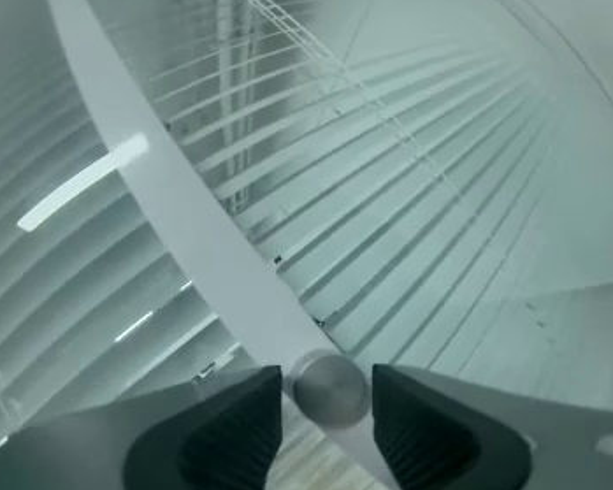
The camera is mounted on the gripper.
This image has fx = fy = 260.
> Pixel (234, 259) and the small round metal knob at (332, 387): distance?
0.068 meters
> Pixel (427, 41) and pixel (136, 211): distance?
0.328 meters
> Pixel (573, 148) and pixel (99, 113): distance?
0.515 meters
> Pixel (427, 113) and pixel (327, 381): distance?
0.220 meters
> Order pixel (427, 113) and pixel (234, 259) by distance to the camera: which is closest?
Pixel (234, 259)
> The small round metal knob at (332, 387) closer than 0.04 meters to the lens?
No
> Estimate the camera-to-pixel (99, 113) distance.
0.113 meters
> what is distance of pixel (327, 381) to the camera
0.104 meters
